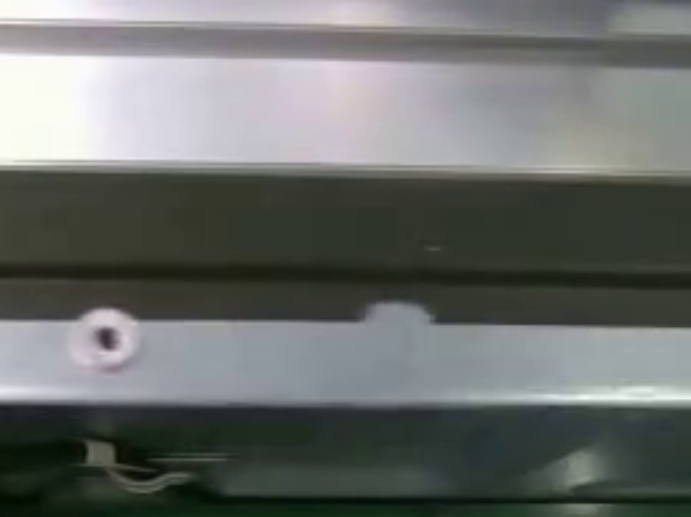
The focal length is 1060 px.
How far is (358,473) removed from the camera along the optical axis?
20.8 centimetres

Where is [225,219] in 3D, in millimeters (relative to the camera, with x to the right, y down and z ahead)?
(-10, -3, 86)

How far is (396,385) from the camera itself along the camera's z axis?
8.6 centimetres

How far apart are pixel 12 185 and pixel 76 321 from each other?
1.2 centimetres

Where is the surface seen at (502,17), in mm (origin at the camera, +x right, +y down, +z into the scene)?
(41, -64, 302)

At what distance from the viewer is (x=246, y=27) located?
284mm

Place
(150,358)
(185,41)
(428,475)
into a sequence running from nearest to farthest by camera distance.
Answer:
(150,358) < (428,475) < (185,41)

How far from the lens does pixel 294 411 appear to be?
8.6 centimetres

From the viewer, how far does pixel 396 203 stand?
8.8 centimetres

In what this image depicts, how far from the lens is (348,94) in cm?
28.3

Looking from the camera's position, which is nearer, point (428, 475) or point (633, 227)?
point (633, 227)

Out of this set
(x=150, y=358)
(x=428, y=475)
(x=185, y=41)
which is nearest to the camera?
(x=150, y=358)

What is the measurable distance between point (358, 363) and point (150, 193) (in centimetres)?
2.2

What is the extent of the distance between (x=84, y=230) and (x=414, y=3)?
0.746ft

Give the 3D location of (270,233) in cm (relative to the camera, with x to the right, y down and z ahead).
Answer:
(-0.6, -0.2, 8.6)

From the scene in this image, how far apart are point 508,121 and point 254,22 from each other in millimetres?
71

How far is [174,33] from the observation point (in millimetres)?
279

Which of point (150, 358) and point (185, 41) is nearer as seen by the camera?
point (150, 358)

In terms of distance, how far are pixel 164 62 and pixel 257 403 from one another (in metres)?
0.205

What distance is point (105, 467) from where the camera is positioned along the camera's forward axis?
0.617ft

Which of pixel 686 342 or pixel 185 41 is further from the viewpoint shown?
pixel 185 41

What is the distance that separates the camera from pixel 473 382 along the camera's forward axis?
0.285ft
